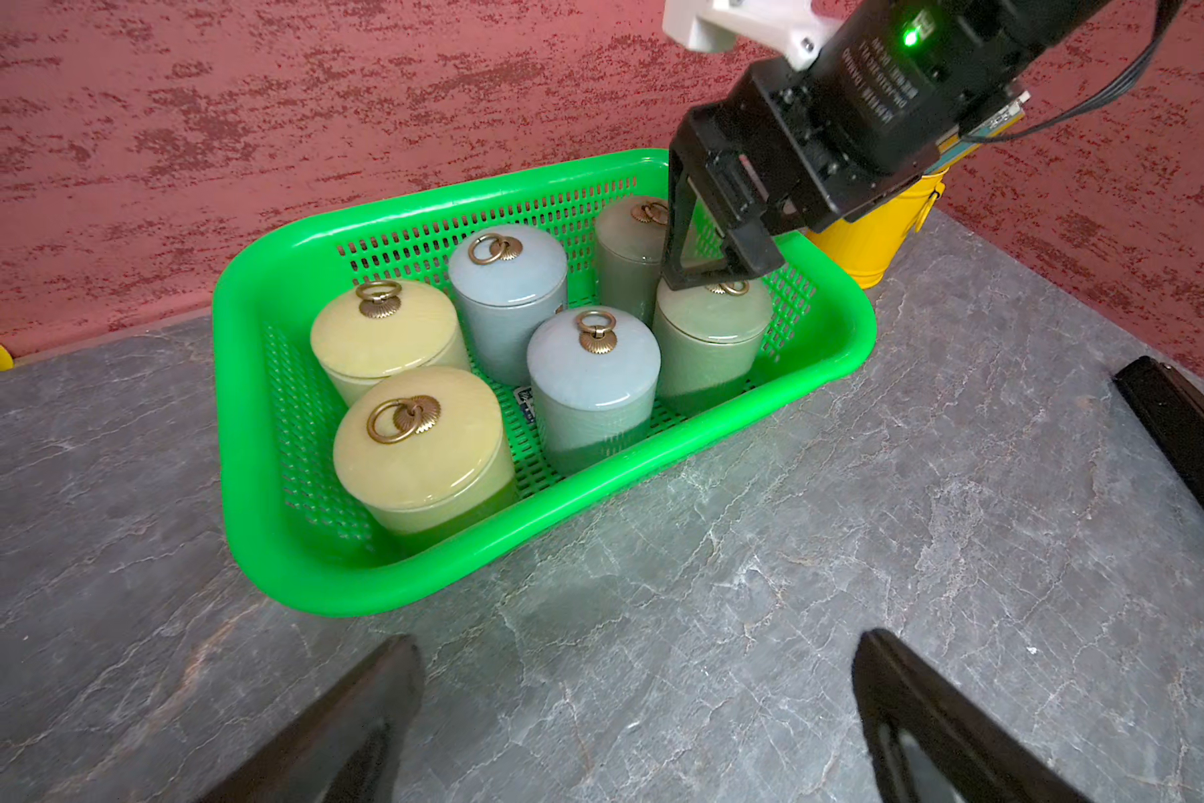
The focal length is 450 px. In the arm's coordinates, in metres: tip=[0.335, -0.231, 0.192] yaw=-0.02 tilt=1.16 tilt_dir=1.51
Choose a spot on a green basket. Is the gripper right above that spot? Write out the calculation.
Green basket: at (310, 545)
Spot straight below the gripper: (606, 737)
Error right in the picture ≈ -0.138 m
Error up in the picture ≈ 0.059 m
Picture right, in the arm's axes = (cos(yaw), sin(yaw)) = (cos(-0.02), sin(-0.02)) = (1.000, -0.020)
Picture up, in the arm's axes = (-sin(yaw), cos(yaw)) = (0.020, 1.000)
Move = error right × picture right + error up × picture up = -0.138 × (1.000, -0.020) + 0.059 × (0.020, 1.000) = (-0.137, 0.062) m
Target = tip + move = (0.335, -0.231) + (-0.137, 0.062) = (0.198, -0.169) m
Distance to move = √((-0.137)² + 0.062²) = 0.150 m
Lined up (within 0.02 m)? 0.150 ≥ 0.02, so no
